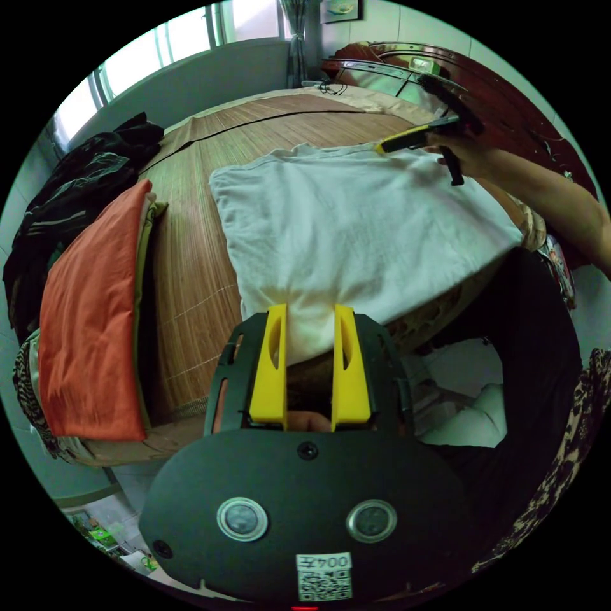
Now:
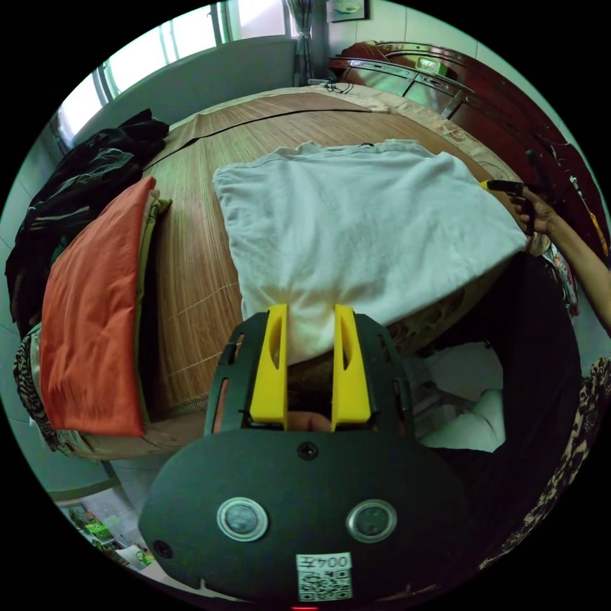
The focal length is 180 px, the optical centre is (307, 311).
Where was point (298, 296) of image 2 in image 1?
[297, 297]
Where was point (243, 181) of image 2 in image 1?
[239, 183]
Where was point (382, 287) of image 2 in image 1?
[380, 285]
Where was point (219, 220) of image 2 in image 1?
[216, 222]
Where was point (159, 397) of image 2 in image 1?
[159, 401]
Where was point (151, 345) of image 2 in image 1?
[151, 349]
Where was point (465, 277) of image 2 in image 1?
[462, 274]
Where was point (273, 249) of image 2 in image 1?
[271, 250]
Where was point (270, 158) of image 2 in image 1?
[265, 159]
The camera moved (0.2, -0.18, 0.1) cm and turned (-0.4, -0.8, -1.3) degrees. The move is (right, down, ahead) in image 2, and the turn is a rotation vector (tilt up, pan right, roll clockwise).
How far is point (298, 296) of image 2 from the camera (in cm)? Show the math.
Same point in image 1: (297, 297)
Lens distortion: small
With the camera's turn undone = (297, 297) rotated by (0.4, 0.8, 1.3) degrees = (300, 296)
Disparity in x = 300 - 298 = 2 px, too small to triangulate
Depth by eye ≈ 20.2 cm
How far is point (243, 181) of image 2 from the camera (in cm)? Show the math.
Same point in image 1: (239, 183)
Lens distortion: too large to triangulate
Depth by eye ≈ 26.2 cm
